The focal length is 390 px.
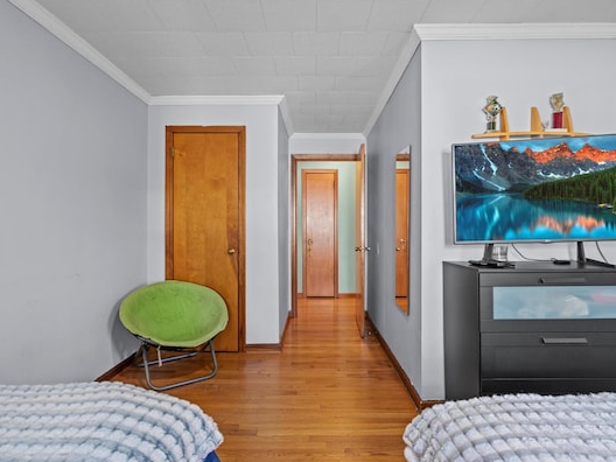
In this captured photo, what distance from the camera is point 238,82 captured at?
3.43 meters

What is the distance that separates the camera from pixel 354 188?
6.69 meters

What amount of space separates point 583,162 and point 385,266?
202 cm

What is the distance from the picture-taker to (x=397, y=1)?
2.18 metres

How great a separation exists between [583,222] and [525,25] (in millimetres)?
1281

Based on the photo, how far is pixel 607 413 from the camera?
1.06m

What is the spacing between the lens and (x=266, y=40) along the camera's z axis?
8.70 ft

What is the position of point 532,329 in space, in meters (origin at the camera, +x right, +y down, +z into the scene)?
(1.13, 0.50, 1.93)

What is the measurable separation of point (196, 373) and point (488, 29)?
3.33m

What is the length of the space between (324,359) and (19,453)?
288cm

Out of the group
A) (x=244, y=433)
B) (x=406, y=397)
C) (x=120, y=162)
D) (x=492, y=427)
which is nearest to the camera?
(x=492, y=427)

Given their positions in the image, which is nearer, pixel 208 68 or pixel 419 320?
pixel 419 320

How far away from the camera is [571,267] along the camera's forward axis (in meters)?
1.99

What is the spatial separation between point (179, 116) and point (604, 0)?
3387mm

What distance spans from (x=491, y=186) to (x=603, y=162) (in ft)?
1.92

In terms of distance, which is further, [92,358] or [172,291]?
[172,291]

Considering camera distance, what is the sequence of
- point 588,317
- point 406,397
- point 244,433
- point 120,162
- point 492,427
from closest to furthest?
1. point 492,427
2. point 588,317
3. point 244,433
4. point 406,397
5. point 120,162

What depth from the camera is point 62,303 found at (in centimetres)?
252

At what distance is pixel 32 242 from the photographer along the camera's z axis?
2.25 meters

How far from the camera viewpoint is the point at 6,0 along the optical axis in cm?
208

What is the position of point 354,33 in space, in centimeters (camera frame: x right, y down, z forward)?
(30, -129, 254)

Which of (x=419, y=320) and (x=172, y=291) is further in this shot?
(x=172, y=291)

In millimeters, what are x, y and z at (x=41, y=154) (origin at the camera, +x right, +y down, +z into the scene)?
(-1582, -453, 2327)
